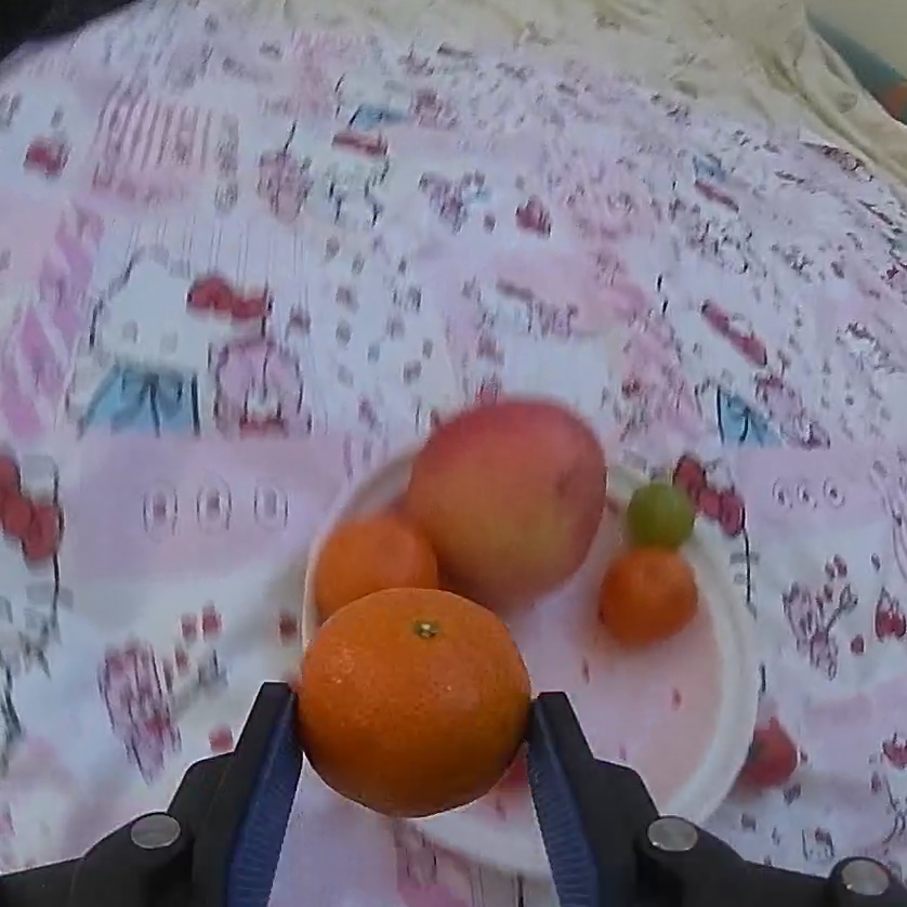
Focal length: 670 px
[request] Which would turn out longer in real life, the orange located at (416, 691) or the apple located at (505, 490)?
[reply] apple
[request] Would a robot that picked up the orange located at (416, 691) and carried it to the apple need to move it farther from the camera or closer to the camera?
[reply] farther
[request] hey, quick one: if someone slid the plate located at (668, 710) over to the orange located at (416, 691), would it be getting closer to the camera or farther from it?
[reply] closer
[request] Vertically in the image, from the apple to the plate located at (668, 710): up or down?
[reply] down
[request] To put the apple at the orange located at (416, 691), which way in the frame must it move? Answer with up or down.
[reply] down
